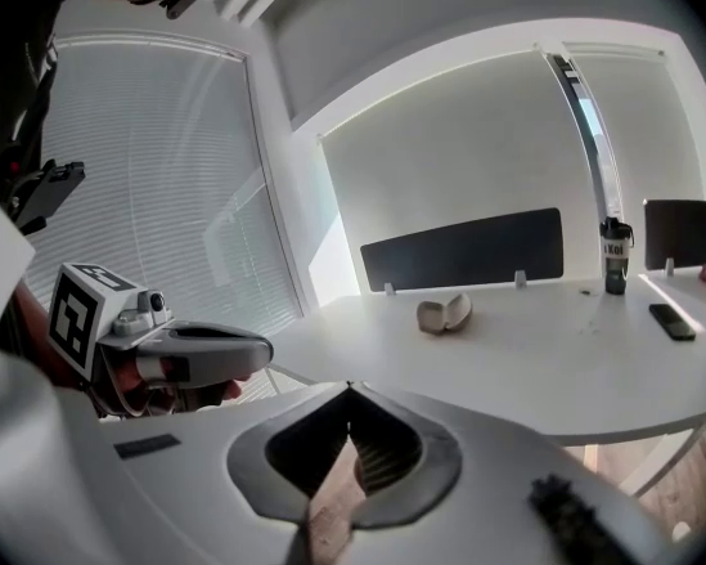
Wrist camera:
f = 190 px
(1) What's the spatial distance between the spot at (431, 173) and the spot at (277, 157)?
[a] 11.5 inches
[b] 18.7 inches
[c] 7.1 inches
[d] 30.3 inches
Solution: d
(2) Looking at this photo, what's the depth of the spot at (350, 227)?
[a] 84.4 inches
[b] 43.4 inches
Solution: b
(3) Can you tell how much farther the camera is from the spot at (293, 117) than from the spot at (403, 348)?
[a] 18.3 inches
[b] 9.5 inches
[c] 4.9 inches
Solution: a
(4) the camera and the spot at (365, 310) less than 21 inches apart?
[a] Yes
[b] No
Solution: b
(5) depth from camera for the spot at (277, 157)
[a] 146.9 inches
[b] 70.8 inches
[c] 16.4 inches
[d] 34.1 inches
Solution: d
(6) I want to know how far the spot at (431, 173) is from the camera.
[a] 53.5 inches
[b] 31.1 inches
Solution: b
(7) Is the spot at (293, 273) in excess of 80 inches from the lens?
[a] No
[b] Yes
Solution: a
